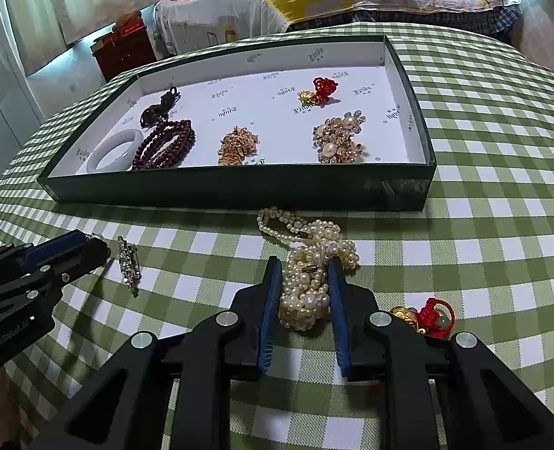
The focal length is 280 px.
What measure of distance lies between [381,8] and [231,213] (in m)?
0.724

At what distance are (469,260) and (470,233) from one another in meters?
0.017

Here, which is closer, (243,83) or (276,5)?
(243,83)

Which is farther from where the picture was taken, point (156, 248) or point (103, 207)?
point (103, 207)

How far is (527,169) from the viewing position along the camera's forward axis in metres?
0.137

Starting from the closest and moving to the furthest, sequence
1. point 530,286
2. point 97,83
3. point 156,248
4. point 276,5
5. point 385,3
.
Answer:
point 530,286
point 156,248
point 276,5
point 385,3
point 97,83

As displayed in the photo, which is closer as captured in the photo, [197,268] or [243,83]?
[197,268]

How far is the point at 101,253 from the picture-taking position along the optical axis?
0.155 meters

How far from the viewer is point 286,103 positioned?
234 millimetres

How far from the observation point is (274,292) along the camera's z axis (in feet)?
0.305

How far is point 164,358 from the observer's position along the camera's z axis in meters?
0.068

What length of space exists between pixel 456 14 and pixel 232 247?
1095 millimetres

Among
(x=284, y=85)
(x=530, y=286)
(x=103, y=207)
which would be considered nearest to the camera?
(x=530, y=286)

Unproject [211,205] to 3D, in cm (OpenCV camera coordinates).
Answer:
(-4.1, -1.2, 17.1)

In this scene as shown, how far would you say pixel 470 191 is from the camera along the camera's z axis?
140 millimetres

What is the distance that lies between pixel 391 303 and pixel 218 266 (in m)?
0.089

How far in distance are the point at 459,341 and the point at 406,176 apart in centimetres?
8.2

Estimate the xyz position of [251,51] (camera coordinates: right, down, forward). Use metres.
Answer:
(-0.033, -0.195, 0.275)

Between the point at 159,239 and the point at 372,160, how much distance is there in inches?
5.72

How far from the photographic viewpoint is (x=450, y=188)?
0.145 metres

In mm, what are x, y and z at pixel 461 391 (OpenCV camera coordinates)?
(41, 41, 47)

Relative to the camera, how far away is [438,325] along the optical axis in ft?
0.316

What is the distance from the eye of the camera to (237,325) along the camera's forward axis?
0.249ft
